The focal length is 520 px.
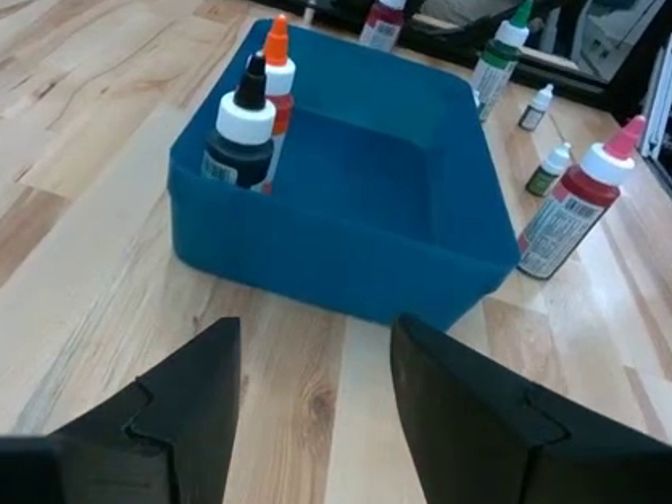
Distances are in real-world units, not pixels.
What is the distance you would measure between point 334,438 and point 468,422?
182 millimetres

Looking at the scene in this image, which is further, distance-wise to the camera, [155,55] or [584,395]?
[155,55]

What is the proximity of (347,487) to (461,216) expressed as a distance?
0.199m

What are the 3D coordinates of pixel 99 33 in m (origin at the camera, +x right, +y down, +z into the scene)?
(-0.230, -0.213, 0.480)

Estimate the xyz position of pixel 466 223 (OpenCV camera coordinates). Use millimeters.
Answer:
(83, -19, 348)

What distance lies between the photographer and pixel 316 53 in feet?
1.481

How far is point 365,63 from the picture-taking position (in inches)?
17.90

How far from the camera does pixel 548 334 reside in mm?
351

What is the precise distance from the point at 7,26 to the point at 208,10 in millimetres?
239

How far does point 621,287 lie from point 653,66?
0.412 m

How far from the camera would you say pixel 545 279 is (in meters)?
0.392

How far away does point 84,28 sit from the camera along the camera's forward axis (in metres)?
0.480

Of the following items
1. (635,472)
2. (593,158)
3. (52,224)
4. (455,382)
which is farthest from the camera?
(593,158)

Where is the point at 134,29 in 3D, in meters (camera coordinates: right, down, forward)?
(-0.206, -0.227, 0.510)

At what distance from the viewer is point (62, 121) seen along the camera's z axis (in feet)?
1.174

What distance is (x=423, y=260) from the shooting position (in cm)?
26.6

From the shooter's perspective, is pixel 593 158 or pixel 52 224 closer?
pixel 52 224

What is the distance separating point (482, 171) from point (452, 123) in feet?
0.377

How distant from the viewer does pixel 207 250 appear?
0.279 metres

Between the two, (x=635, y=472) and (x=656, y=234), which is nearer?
(x=635, y=472)

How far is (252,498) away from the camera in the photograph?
0.692 ft

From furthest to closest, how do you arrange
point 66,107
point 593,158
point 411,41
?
1. point 411,41
2. point 66,107
3. point 593,158

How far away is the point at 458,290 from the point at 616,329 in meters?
0.165
